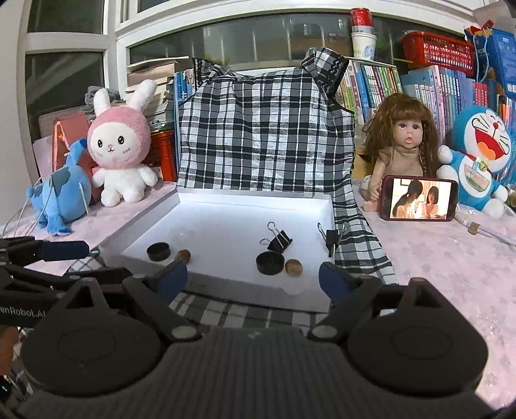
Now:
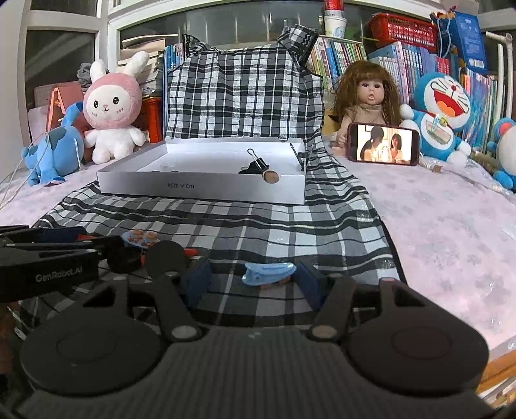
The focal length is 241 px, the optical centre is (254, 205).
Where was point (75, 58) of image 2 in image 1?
[82, 81]
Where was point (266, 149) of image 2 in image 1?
[289, 205]
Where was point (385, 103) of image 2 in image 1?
[423, 145]
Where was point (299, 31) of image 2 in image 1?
[326, 56]
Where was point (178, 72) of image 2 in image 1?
[189, 104]
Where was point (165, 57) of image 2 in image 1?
[175, 85]
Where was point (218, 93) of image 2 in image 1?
[235, 131]
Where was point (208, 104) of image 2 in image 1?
[224, 143]
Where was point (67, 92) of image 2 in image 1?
[71, 126]
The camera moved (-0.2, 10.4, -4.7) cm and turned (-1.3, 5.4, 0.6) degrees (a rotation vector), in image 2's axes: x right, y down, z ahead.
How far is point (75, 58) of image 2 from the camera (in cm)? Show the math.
In image 1: (82, 81)
Lens distortion: too large to triangulate
Depth: about 60.3 cm
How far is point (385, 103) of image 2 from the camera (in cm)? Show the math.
In image 1: (423, 145)
Lens distortion: too large to triangulate
Depth: about 46.6 cm
